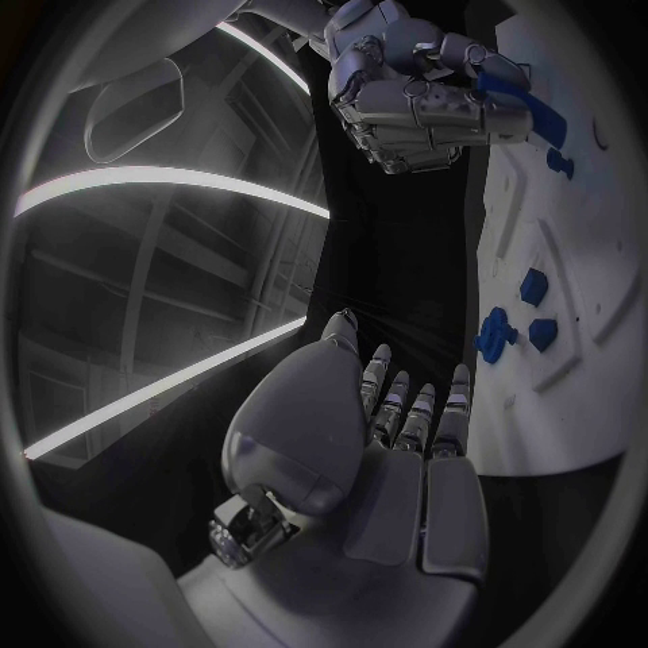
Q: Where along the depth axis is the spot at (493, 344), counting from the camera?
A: 13.8 centimetres
